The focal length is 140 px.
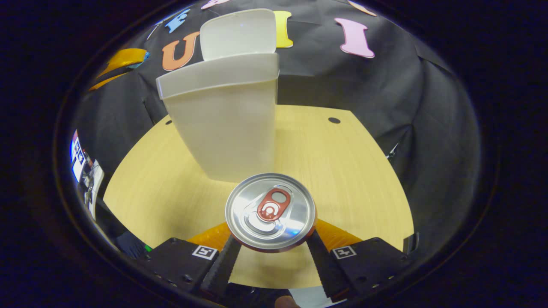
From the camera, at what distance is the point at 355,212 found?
0.242 m

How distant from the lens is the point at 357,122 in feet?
1.722

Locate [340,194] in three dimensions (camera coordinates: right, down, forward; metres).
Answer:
(0.151, 0.096, 0.280)

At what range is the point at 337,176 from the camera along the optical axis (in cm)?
31.8

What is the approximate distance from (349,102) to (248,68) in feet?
2.058

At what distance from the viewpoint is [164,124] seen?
559 mm

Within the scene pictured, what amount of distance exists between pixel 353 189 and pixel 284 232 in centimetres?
27.2

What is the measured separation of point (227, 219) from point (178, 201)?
0.901 ft

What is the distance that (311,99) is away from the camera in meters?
0.596

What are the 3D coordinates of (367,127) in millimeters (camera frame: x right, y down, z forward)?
(510, -196, 606)

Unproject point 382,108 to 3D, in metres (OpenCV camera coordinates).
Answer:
(0.560, -0.295, 0.490)

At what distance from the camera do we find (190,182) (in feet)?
1.012

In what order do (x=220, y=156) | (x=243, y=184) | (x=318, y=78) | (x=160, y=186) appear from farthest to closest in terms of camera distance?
(x=318, y=78)
(x=160, y=186)
(x=220, y=156)
(x=243, y=184)

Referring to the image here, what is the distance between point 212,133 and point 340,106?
0.641 m

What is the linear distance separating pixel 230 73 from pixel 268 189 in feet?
0.502

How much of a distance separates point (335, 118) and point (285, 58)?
15.16 inches

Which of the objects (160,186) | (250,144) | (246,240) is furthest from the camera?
(160,186)

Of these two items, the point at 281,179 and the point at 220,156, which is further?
the point at 220,156

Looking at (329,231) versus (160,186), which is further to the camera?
(160,186)

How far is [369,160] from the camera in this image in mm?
353

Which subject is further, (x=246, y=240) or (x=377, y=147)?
(x=377, y=147)

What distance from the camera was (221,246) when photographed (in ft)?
0.253

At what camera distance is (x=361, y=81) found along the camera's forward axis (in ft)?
1.439
